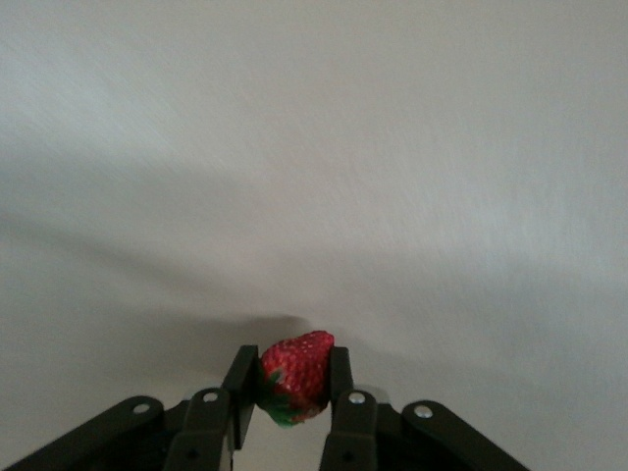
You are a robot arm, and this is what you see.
[INFO] the strawberry grip opening: 2.5 cm
[INFO] the strawberry camera distance: 13.2 cm
